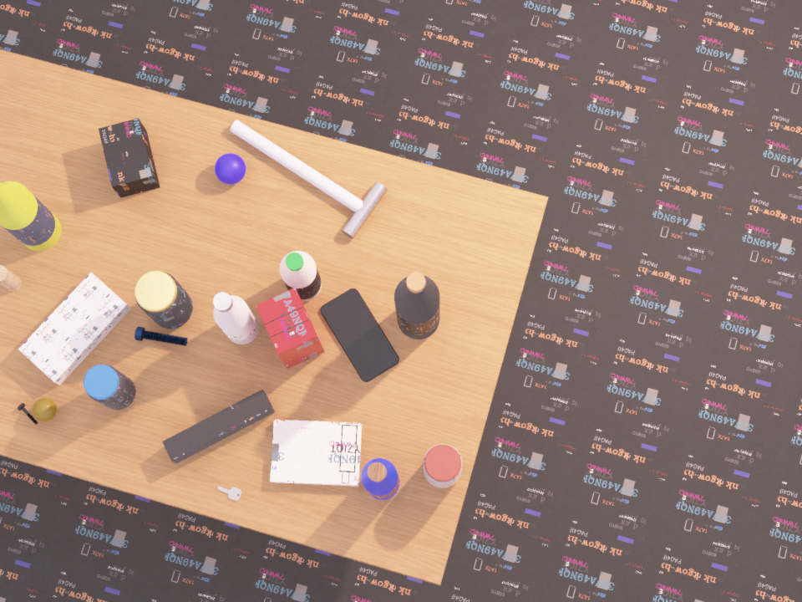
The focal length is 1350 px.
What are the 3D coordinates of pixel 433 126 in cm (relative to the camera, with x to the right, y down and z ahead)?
(7.7, -40.5, 313.3)

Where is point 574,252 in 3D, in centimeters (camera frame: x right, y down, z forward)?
(39.4, -10.9, 306.2)

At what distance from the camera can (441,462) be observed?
7.347ft

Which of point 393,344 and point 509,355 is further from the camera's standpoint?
point 509,355

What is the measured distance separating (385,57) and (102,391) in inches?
49.17

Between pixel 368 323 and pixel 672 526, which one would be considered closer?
pixel 368 323

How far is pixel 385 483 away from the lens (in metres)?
2.187

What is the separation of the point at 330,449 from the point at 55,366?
1.663ft

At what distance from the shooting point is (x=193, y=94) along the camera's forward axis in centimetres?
316.5

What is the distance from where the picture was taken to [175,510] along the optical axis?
2.965 meters

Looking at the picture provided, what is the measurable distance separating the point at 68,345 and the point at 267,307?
387 millimetres

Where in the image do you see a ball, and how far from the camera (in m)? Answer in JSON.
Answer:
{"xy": [44, 410], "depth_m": 2.358}

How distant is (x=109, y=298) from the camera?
2400 millimetres

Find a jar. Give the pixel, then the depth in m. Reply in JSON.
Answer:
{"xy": [163, 299], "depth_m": 2.279}

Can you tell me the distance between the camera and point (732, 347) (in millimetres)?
3007

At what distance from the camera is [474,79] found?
3.154 metres

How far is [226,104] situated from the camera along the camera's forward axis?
10.359 ft

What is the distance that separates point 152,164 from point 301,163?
27.1cm
